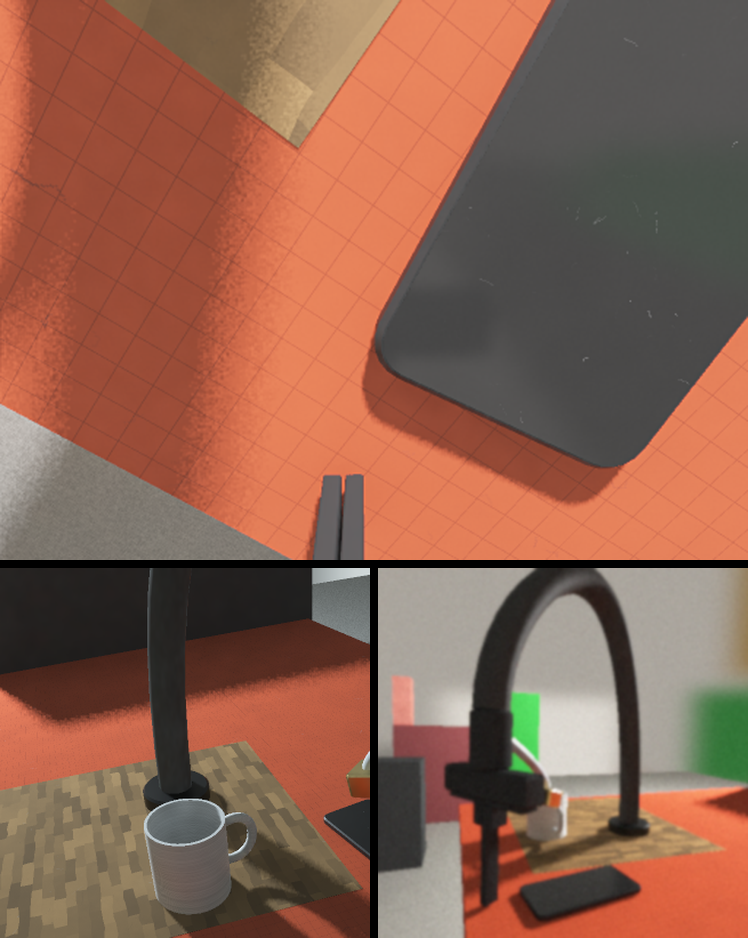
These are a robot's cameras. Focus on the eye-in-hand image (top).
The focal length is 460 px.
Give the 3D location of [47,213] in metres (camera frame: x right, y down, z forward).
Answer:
(-0.075, -0.015, 0.105)

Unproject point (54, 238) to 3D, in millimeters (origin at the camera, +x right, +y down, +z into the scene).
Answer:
(-74, -10, 107)

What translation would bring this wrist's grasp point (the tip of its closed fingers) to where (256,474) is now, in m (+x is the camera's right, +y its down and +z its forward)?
(-0.024, -0.007, 0.002)

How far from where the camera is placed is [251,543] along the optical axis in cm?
94.0

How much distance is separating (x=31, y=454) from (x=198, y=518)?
339 mm

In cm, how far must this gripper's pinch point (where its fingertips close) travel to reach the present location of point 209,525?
97.2

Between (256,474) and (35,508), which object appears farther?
(35,508)

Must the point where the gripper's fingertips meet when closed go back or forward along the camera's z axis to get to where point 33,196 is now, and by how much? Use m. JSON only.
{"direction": "back", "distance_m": 0.019}

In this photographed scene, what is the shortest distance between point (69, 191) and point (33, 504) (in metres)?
1.11

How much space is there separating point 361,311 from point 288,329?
19 mm

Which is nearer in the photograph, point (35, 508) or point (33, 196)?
point (33, 196)

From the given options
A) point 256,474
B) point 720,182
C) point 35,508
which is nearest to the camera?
point 720,182

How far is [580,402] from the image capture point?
0.359ft

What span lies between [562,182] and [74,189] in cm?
10.7

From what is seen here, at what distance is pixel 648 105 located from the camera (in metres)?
0.09

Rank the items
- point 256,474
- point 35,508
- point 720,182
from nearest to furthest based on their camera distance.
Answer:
point 720,182
point 256,474
point 35,508

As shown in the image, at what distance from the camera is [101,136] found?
100 mm

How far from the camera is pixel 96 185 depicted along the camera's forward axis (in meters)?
0.10

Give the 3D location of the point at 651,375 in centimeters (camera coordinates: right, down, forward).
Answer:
(6.5, 2.2, 10.7)

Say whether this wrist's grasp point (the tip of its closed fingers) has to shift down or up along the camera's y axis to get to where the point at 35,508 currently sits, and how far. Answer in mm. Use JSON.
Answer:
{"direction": "down", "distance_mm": 396}

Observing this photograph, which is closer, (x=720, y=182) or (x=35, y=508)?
(x=720, y=182)

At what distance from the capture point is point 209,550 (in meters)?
0.94

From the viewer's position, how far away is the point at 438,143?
0.10m

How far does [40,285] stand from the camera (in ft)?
0.36

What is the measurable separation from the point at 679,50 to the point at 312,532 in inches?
5.71

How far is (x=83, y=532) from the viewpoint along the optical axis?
3.057ft

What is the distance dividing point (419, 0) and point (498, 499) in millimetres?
125
